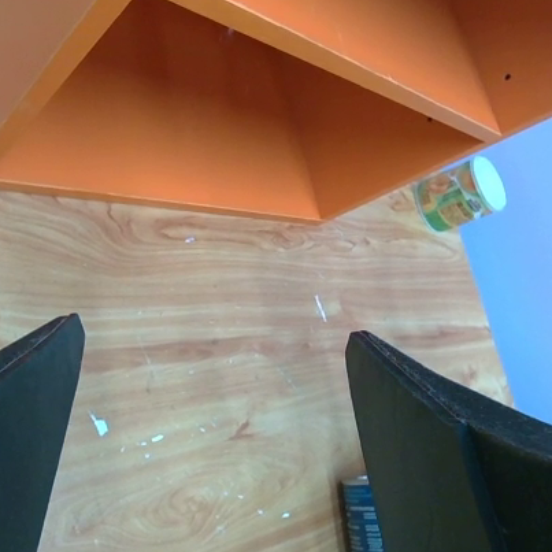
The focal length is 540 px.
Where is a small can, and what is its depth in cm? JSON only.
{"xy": [460, 195], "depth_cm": 67.2}
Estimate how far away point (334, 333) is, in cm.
50.4
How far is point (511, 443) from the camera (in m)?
0.072
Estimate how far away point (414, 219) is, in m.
0.694
